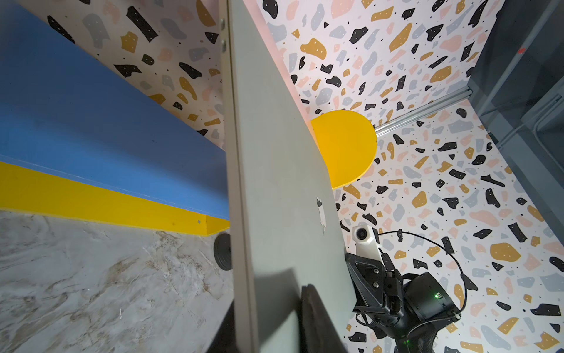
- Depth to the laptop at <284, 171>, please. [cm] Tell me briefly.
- Roughly 10.4 centimeters from the viewpoint.
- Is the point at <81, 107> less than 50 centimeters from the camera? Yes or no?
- yes
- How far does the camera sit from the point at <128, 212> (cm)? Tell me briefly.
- Roughly 41.7 centimeters from the viewpoint.
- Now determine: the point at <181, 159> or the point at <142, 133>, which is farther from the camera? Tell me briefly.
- That would be the point at <181, 159>.
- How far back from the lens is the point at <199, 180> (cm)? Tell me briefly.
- It's about 44.9 centimeters away.
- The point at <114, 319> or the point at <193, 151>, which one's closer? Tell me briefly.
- It's the point at <114, 319>.
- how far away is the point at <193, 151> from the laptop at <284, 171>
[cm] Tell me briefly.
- It comes to 41.5 centimeters.
